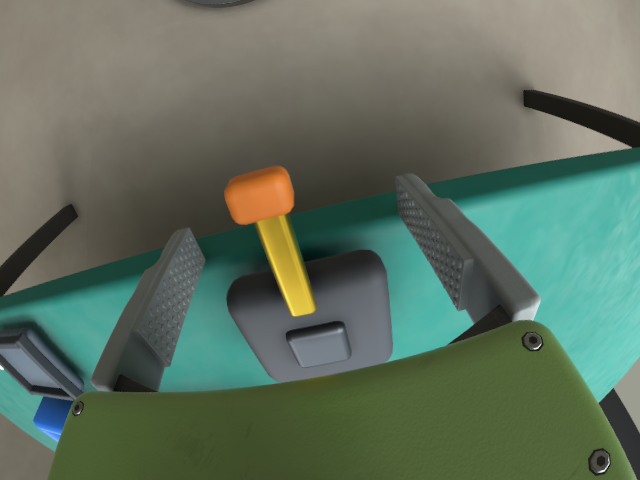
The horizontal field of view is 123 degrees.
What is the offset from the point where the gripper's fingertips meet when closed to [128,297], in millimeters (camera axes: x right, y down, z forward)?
(-116, 49, 25)

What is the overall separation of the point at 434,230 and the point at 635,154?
0.914 ft

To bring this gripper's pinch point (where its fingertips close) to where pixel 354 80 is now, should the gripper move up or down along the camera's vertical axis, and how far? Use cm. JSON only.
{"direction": "up", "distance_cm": 43.4}

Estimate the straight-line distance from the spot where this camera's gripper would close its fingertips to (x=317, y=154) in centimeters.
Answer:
74.7

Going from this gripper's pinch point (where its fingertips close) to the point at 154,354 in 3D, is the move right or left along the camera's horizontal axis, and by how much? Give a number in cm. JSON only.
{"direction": "left", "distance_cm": 4.7}

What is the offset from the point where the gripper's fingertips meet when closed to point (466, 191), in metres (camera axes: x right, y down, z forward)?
(0.102, -0.020, 0.019)

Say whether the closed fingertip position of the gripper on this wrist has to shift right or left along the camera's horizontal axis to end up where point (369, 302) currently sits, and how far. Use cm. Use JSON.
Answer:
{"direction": "right", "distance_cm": 3.6}

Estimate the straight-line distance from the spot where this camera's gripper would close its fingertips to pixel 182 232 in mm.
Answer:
57

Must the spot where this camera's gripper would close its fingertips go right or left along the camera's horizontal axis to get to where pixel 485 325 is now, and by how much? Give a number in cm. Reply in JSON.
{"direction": "right", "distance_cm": 5.3}

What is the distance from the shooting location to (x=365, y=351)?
15.5cm

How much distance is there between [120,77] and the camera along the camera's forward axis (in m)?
0.651

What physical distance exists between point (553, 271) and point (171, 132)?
3.030ft

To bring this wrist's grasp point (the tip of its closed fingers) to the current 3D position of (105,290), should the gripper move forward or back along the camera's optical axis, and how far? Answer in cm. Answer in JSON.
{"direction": "forward", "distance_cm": 2.2}

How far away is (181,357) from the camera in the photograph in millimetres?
206

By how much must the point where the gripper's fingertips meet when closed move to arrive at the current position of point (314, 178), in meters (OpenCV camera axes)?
(-0.004, -0.177, 0.746)

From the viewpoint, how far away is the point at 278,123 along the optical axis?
2.601 ft

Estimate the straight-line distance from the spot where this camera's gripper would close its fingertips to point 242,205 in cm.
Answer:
6.3

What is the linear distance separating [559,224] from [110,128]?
106.0cm

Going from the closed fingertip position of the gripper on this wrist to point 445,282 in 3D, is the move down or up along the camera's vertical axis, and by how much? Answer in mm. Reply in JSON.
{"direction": "down", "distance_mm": 25}

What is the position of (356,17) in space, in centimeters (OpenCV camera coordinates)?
(9.9, -60.2, 64.4)
